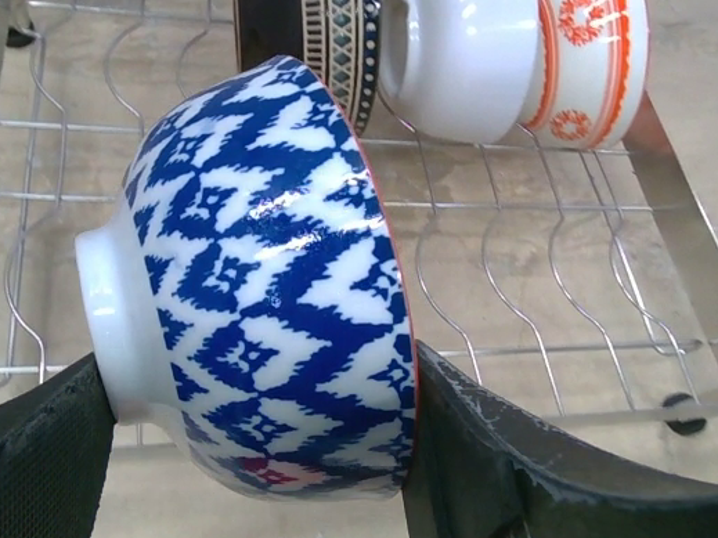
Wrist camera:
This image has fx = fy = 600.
| more distant of the surface at column 173, row 159 / the surface at column 78, row 194 | The surface at column 78, row 194. |
| sensor-to-surface at column 428, row 334 distance | 34.0 centimeters. |
| the surface at column 498, row 479 vs the surface at column 180, row 163 nearer | The surface at column 498, row 479. |
| depth of the surface at column 327, row 329 | 10.4 centimeters. |
| depth at the surface at column 144, row 296 | 11.0 centimeters. |
| distance between the surface at column 173, row 159 and the surface at column 144, row 296 | 2.8 centimeters. |
| distance between the surface at column 180, row 163 and the surface at column 428, row 334 | 24.5 centimeters. |
